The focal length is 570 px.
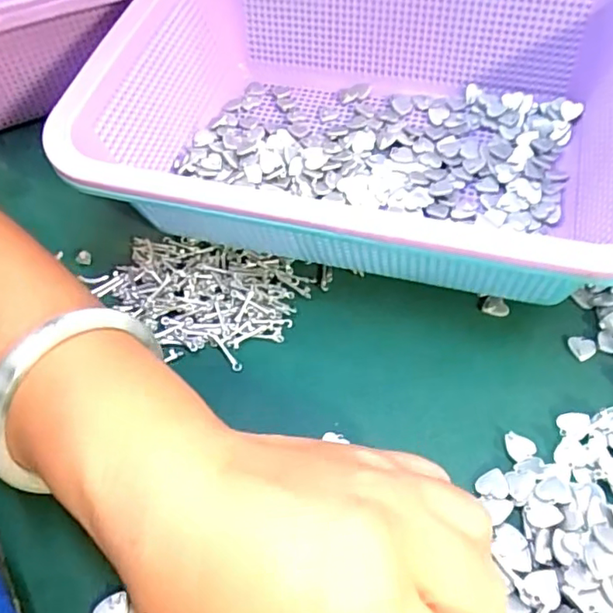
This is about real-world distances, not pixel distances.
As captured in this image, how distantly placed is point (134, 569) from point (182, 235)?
0.598 feet

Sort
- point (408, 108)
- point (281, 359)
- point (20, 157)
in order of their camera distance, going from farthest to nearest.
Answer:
point (20, 157) → point (408, 108) → point (281, 359)

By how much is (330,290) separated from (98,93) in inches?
5.88

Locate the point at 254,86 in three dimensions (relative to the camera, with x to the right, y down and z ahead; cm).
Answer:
(-3.4, -14.4, 37.0)

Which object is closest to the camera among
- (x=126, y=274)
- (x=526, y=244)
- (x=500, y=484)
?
(x=526, y=244)

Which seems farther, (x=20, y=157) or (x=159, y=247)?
(x=20, y=157)

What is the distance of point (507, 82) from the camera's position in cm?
33.7

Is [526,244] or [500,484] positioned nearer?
[526,244]

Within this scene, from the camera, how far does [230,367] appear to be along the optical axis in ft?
0.882

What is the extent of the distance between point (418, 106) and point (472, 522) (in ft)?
0.825

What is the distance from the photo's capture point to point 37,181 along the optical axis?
35.8cm

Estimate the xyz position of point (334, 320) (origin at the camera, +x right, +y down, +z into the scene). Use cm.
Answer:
(1.4, 0.6, 28.4)

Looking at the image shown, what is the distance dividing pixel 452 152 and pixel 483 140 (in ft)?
0.069

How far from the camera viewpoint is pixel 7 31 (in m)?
0.324

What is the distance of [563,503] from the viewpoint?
214 millimetres

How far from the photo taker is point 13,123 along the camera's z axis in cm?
38.6

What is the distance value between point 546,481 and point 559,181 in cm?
16.3

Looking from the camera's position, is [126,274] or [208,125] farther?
[208,125]

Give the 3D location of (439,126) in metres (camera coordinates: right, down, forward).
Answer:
(0.079, -0.107, 0.332)

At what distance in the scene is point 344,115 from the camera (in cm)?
34.8

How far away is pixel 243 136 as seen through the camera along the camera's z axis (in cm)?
34.2

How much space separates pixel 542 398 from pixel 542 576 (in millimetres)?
76

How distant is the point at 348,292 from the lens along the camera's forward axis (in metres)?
0.293
